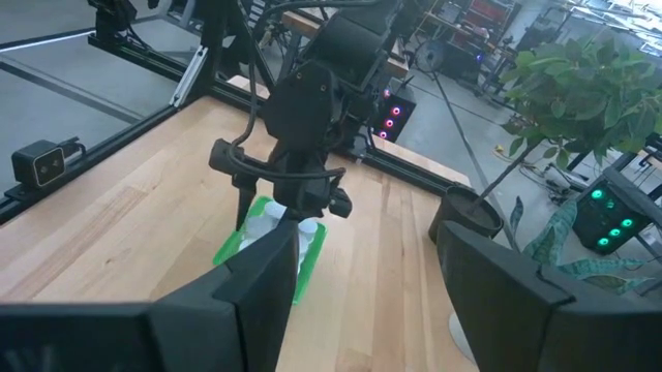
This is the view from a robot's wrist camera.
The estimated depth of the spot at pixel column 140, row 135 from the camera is 601 mm.
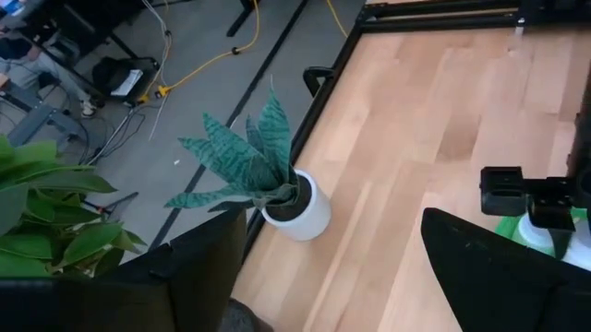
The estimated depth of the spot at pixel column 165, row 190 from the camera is 2086 mm.
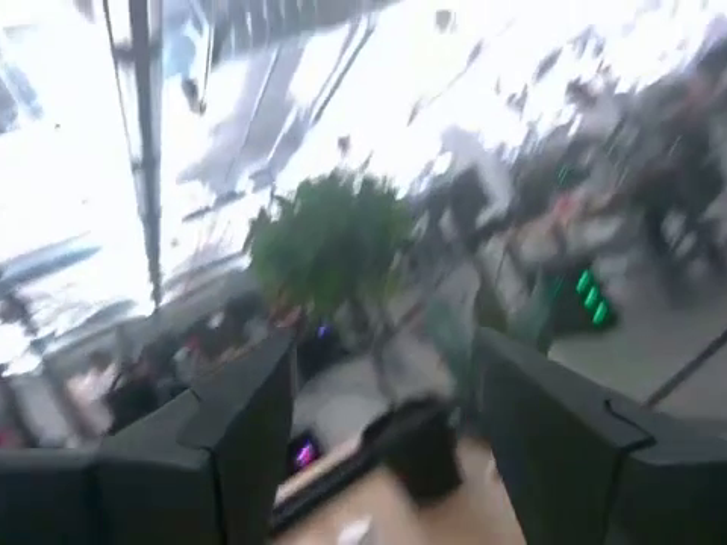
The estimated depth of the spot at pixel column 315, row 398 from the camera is 5029 mm.
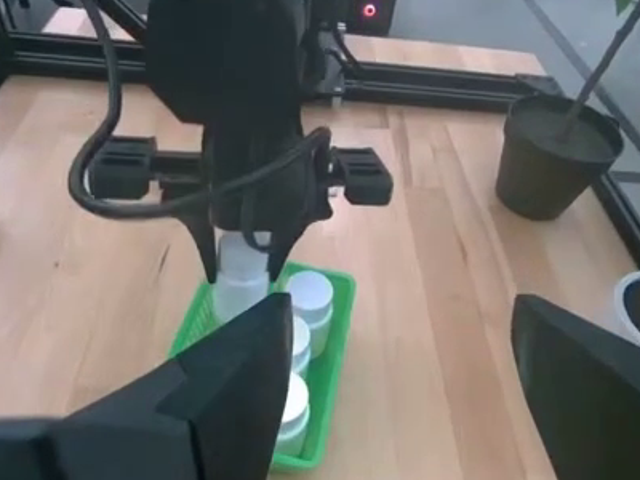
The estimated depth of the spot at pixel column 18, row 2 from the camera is 650 mm.
